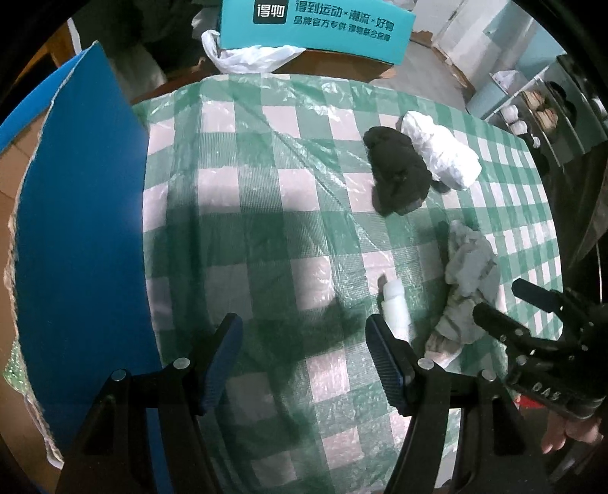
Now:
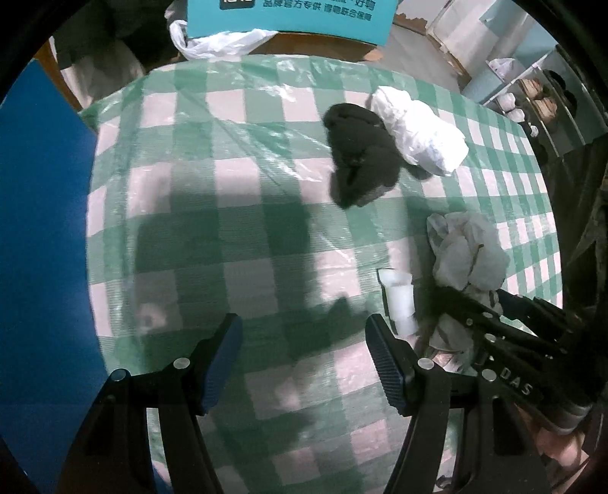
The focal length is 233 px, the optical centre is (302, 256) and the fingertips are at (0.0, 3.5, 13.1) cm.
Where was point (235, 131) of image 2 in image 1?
[292, 144]
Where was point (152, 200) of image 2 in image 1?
[222, 200]
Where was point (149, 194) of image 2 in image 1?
[218, 194]
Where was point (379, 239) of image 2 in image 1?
[411, 243]
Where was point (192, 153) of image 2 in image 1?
[256, 160]
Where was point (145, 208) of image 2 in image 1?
[215, 207]
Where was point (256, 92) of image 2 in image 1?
[306, 110]
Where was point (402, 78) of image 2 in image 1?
[424, 101]
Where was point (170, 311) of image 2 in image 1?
[237, 303]
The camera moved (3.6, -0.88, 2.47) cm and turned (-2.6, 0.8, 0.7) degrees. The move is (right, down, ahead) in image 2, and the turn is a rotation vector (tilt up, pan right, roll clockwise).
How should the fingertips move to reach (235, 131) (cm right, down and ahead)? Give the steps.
Same point in image 1: (292, 144)
Lens distortion: too large to triangulate
Depth ≈ 14.4 cm
Right of the camera ≈ -4.8 cm
Down from the camera ≈ -8.9 cm
Offset = (right, down, depth) − fingertips = (-4.8, -8.9, 14.4) − (0.0, 3.5, 13.1) = (-4.8, -12.4, 1.3) cm
If I closed now, would that point be between the fingertips? no
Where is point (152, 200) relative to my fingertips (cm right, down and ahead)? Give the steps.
Same point in image 1: (222, 200)
Lens distortion: too large to triangulate
Depth ≈ 11.9 cm
Right of the camera ≈ -9.3 cm
Down from the camera ≈ -3.4 cm
Offset = (right, down, depth) − fingertips = (-9.3, -3.4, 11.9) − (0.0, 3.5, 13.1) = (-9.3, -6.9, -1.2) cm
If I closed now, would that point be between the fingertips? no
